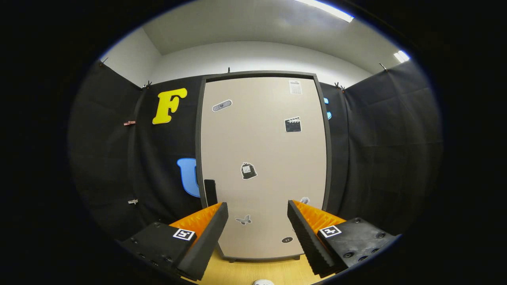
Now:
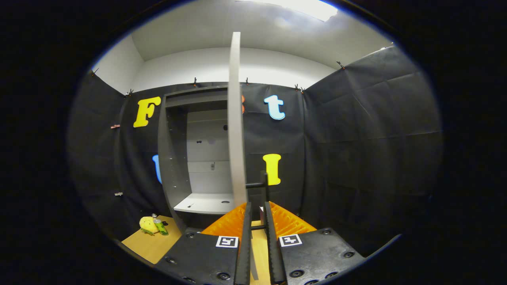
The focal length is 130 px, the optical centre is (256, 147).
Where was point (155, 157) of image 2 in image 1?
[181, 161]
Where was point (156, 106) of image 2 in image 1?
[181, 99]
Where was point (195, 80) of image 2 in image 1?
[229, 70]
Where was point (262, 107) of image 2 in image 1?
hidden
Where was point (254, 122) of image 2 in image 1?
hidden
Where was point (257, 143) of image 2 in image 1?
hidden
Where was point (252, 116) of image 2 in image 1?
hidden
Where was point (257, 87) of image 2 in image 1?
hidden
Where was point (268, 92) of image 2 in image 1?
hidden
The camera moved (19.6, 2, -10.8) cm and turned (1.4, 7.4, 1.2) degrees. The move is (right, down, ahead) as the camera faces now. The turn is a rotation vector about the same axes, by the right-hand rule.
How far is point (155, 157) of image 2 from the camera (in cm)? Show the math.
Same point in image 1: (181, 161)
Lens distortion: too large to triangulate
Depth: about 80.0 cm
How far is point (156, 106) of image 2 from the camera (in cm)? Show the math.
Same point in image 1: (181, 99)
Lens distortion: too large to triangulate
Depth: about 84.1 cm
